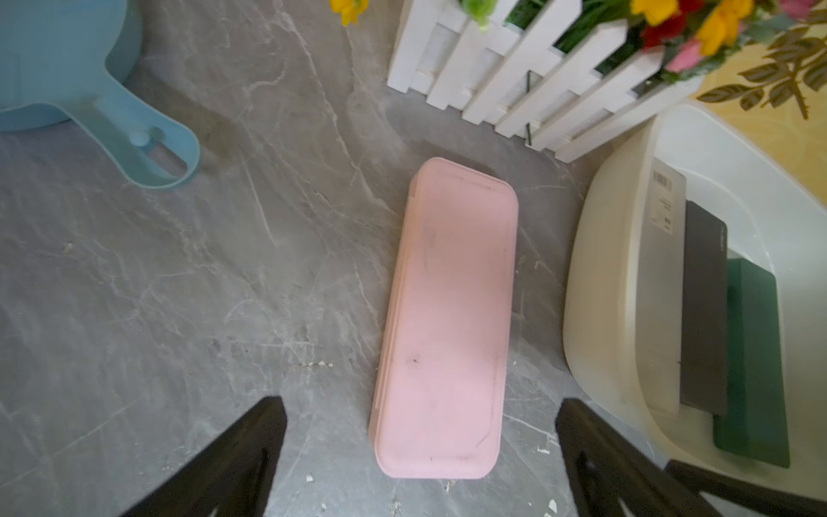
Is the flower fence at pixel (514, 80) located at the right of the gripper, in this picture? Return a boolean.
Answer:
True
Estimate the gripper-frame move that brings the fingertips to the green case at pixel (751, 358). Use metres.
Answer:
In the tool frame, the offset from the fingertips to the green case at pixel (751, 358) is 0.349 metres right, 0.141 metres down and 0.157 metres forward.
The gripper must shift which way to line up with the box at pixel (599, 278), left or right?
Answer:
From what I can see, right.
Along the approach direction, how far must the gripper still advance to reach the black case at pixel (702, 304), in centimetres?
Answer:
Still 17.4 centimetres.
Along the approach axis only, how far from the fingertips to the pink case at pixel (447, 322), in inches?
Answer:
The pink case at pixel (447, 322) is 3.8 inches ahead.
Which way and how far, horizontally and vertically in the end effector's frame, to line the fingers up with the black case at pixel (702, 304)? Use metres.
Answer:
To line the gripper up with the black case at pixel (702, 304) in its own frame, it should move 0.289 metres right and 0.090 metres down.
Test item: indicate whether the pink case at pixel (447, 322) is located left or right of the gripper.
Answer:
Right, I think.
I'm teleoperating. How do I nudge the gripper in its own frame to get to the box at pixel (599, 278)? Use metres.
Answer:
Measured from the fingertips in the gripper frame, the box at pixel (599, 278) lies 0.146 metres right, 0.034 metres down and 0.133 metres forward.
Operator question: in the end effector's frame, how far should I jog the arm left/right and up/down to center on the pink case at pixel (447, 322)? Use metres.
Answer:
Aligning the claw with the pink case at pixel (447, 322) in the gripper's own frame takes 0.022 metres right and 0.044 metres down.
